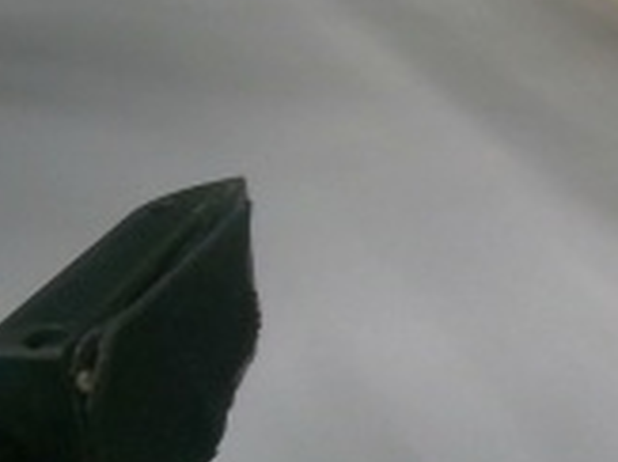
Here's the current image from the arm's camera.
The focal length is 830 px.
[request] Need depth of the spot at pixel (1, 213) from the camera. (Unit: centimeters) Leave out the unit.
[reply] 27.3
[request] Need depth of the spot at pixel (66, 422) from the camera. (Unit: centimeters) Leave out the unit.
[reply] 7.1
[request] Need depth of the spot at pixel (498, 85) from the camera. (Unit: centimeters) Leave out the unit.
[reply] 29.9
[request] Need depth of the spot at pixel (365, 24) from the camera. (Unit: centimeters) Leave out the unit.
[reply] 34.7
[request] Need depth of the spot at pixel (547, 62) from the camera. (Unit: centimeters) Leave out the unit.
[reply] 30.9
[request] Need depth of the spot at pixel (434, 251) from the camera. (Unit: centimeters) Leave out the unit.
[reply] 23.5
